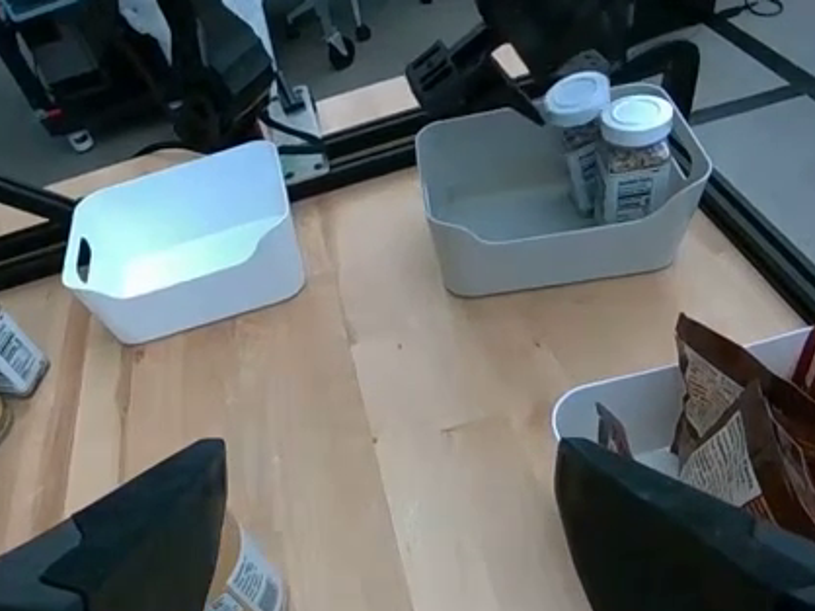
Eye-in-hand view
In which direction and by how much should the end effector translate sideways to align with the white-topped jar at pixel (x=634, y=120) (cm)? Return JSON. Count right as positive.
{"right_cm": 19.2}

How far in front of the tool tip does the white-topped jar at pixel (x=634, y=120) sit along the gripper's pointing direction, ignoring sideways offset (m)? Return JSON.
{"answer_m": 0.353}

